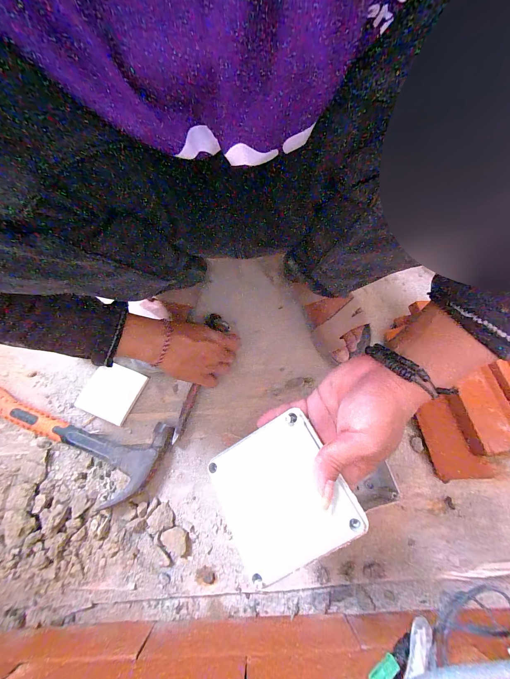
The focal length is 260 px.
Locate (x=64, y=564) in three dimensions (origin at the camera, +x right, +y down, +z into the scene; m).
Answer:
(-0.242, 0.286, 0.325)

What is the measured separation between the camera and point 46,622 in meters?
0.317

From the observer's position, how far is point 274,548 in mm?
201

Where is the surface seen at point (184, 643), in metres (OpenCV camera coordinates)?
(-0.086, 0.367, 0.308)

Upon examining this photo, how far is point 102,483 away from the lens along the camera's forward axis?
14.60 inches

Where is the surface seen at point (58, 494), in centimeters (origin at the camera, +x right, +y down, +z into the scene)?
(-27.7, 21.9, 36.0)

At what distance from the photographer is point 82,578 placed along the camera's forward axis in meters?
0.325

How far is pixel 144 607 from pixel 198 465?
171mm

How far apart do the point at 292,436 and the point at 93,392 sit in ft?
1.157

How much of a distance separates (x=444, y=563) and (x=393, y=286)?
43.7cm

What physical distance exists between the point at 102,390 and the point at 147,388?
7.1 cm

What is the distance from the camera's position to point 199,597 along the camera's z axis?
0.323 meters

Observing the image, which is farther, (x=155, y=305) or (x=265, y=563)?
(x=155, y=305)

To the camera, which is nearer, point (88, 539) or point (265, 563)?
point (265, 563)

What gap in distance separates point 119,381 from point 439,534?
514mm

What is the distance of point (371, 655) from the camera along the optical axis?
11.24 inches

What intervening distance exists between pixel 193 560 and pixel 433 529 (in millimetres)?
324

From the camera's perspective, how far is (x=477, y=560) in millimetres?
328

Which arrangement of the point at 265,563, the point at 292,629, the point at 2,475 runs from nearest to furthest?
the point at 265,563
the point at 292,629
the point at 2,475

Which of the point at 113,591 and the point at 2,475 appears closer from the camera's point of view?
the point at 113,591

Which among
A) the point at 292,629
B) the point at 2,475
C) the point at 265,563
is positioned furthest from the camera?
the point at 2,475

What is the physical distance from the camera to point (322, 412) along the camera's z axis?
0.240 meters

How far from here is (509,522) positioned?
351mm
